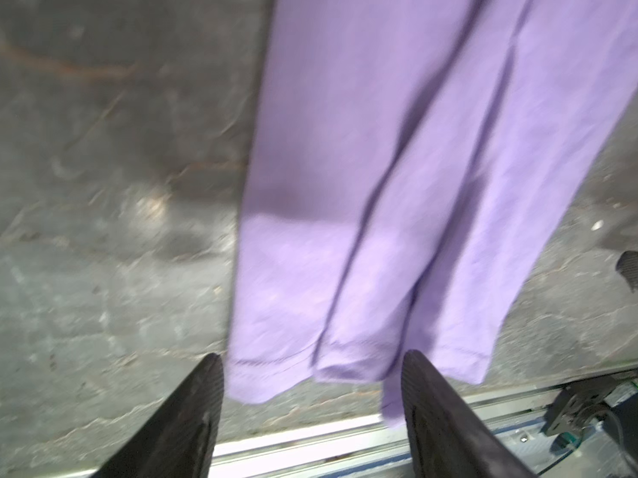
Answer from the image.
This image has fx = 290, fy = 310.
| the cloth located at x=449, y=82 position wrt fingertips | right by 0.055 m, up by 0.078 m and forward by 0.060 m |
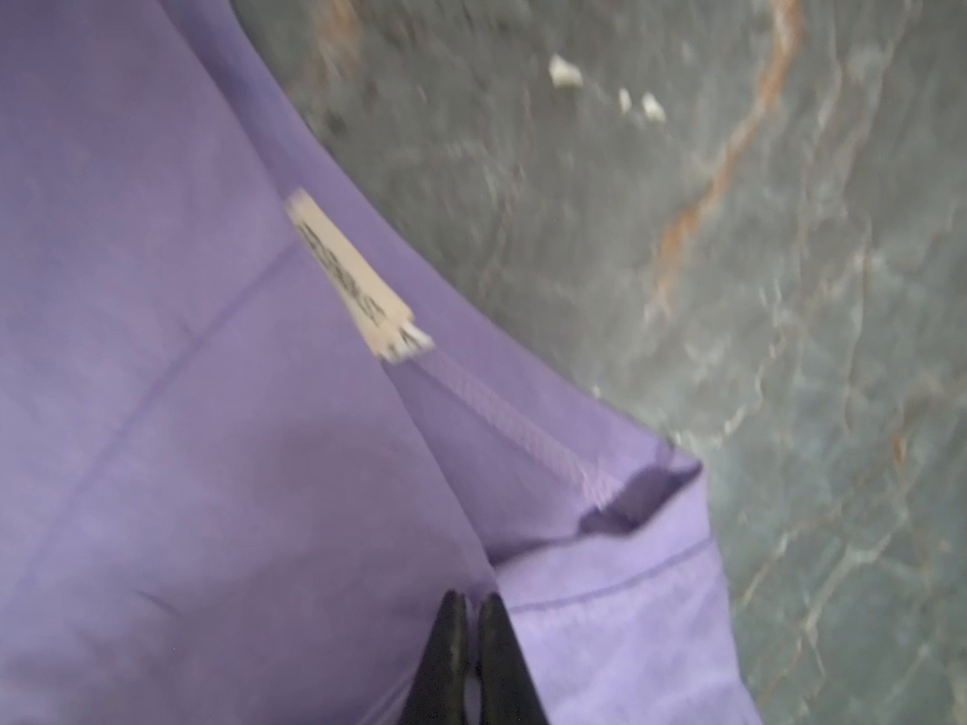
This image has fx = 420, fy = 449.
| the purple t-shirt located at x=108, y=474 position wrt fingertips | left by 0.086 m, up by 0.022 m and forward by 0.018 m |
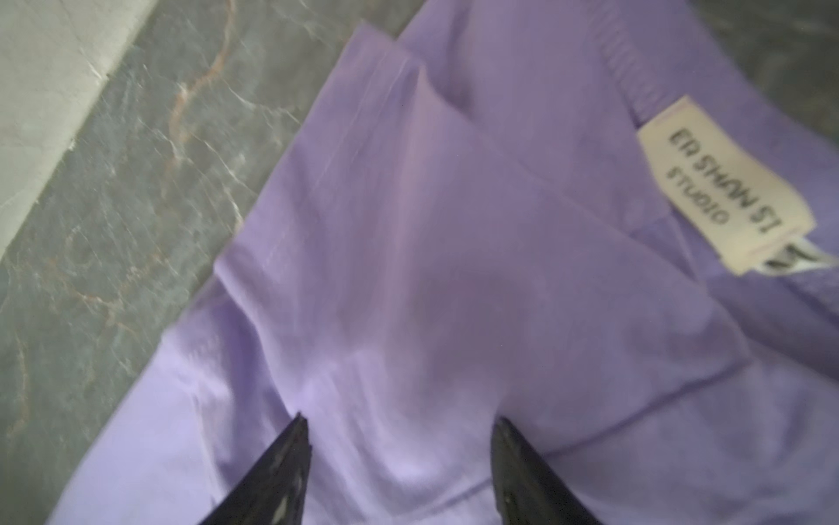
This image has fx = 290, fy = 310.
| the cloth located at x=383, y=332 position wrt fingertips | left by 0.005 m, up by 0.018 m and forward by 0.024 m |
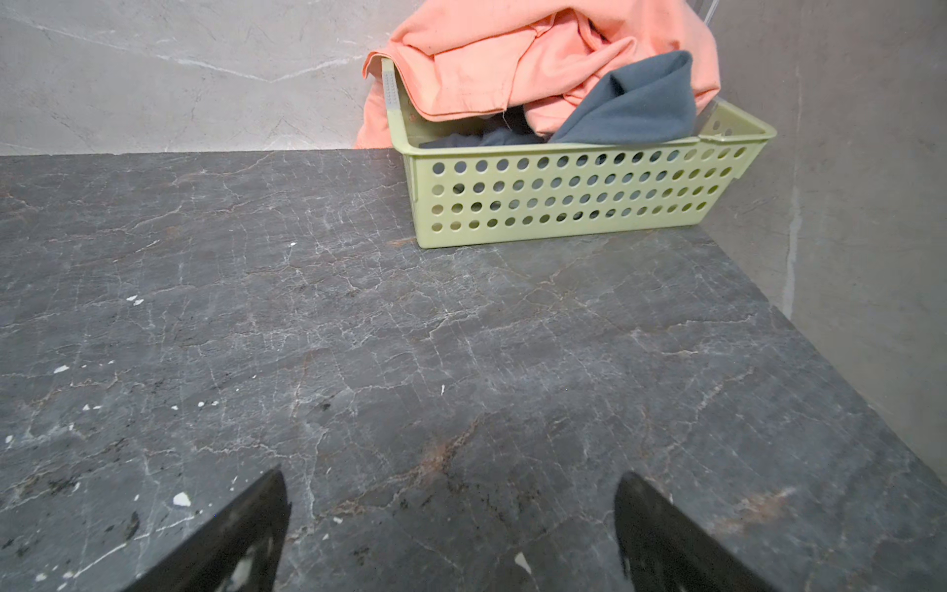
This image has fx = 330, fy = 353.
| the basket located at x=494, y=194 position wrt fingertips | right by 0.034 m, up by 0.041 m and forward by 0.188 m |
